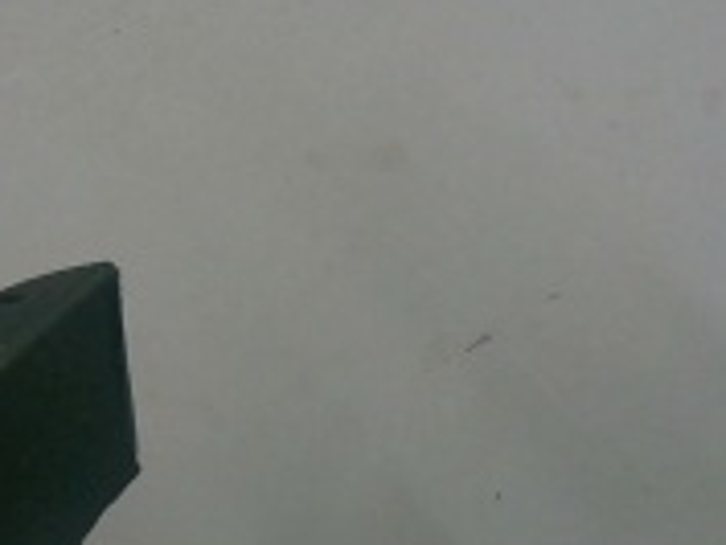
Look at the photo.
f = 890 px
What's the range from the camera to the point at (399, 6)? 0.234 meters.
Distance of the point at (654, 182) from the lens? 0.203 meters.
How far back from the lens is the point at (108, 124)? 0.212 meters.
